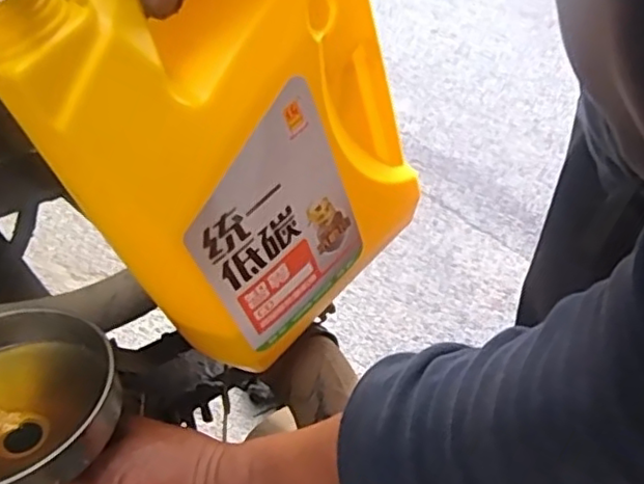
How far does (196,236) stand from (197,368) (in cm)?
28.6

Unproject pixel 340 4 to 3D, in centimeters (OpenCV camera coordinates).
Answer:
(0.9, -13.0, 38.9)

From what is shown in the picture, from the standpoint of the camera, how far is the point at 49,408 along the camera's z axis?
37.3cm

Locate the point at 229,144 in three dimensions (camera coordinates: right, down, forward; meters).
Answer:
(-0.051, -0.051, 0.363)

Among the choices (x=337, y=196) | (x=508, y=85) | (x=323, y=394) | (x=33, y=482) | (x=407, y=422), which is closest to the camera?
(x=407, y=422)

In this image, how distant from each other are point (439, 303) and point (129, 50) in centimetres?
144.2

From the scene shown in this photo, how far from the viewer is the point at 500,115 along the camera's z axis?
2428mm

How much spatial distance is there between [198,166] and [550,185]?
1889 millimetres

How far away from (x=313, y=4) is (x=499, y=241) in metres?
1.60

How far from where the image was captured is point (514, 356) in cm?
25.4

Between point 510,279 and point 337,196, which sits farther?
point 510,279

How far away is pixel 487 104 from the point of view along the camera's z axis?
252.5 centimetres

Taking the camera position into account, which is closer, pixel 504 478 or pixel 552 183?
pixel 504 478

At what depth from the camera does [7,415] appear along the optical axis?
0.37m

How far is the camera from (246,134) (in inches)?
14.46

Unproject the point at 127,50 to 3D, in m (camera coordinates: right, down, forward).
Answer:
(-0.094, -0.090, 0.323)

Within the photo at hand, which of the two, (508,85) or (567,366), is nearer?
(567,366)

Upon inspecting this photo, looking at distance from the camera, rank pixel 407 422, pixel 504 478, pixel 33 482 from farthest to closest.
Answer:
pixel 33 482, pixel 407 422, pixel 504 478

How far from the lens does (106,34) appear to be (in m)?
0.32

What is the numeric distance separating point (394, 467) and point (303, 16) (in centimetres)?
24.5

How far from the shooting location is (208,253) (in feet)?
1.23

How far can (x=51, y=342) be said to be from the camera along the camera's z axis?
407 millimetres

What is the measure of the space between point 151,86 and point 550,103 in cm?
251.2
